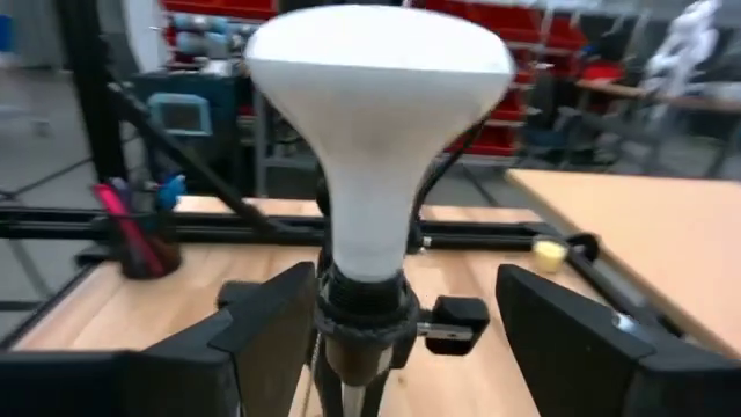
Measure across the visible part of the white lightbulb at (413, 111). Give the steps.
Actual size ≈ 7.1 cm
Edge pixels: (318, 154), (513, 66)
Size in pixels = √((513 - 318)² + (154 - 66)²) = 214 px
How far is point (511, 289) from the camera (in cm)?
9.6
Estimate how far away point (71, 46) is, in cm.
44.2
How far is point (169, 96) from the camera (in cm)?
181.2
